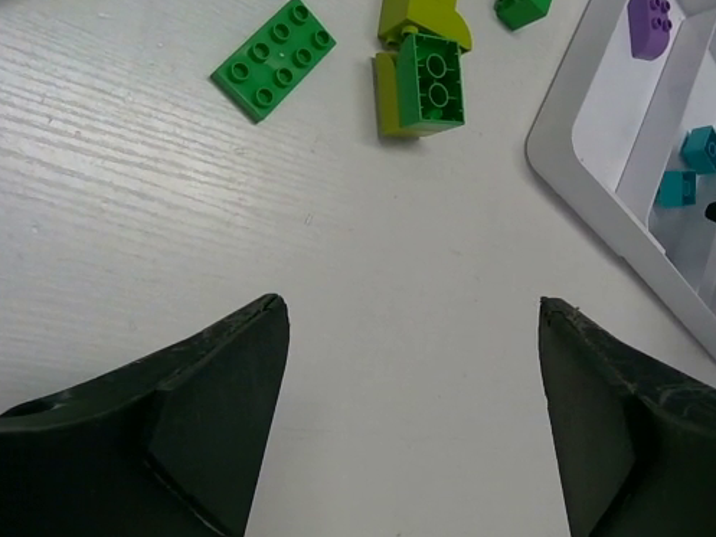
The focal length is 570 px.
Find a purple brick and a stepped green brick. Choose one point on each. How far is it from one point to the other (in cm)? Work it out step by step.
Purple brick: pixel (649, 6), depth ≈ 47.3 cm
Stepped green brick: pixel (431, 102), depth ≈ 30.5 cm
Offset in the image plane ≈ 22.2 cm
Depth offset = 47.3 - 30.5 = 16.8 cm
Distance = √(offset in the image plane² + depth offset²) = √(22.2² + 16.8²) = 27.8 cm
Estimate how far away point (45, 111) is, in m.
0.233
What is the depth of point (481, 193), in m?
0.379
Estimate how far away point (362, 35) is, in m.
0.327
